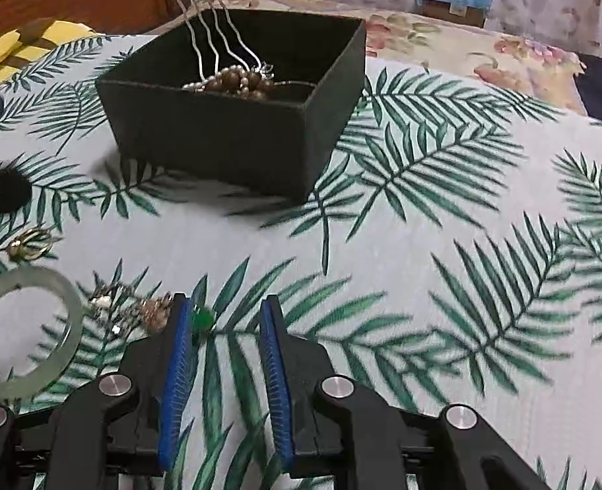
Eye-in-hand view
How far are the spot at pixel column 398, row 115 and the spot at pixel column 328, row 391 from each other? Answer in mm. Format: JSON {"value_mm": 222}
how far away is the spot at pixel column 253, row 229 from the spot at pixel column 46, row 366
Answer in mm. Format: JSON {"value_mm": 116}
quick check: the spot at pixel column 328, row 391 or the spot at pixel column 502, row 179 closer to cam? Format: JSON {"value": "spot at pixel column 328, row 391"}
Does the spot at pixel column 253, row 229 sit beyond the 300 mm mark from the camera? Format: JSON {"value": false}
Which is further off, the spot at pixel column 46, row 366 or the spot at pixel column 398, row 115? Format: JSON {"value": "spot at pixel column 398, row 115"}
